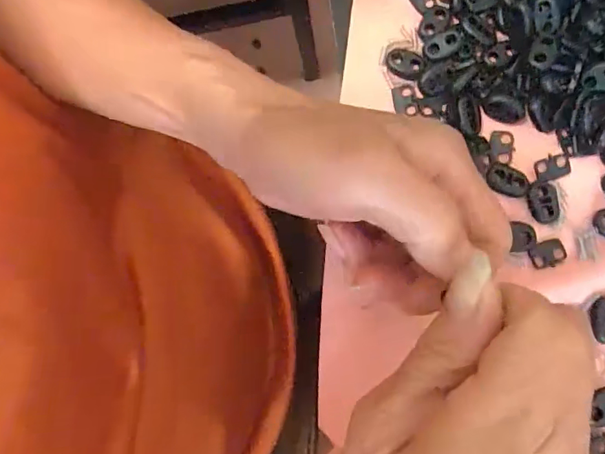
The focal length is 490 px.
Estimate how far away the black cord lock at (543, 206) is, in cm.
24.9
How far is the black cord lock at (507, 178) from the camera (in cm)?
25.1
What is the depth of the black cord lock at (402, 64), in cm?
26.4
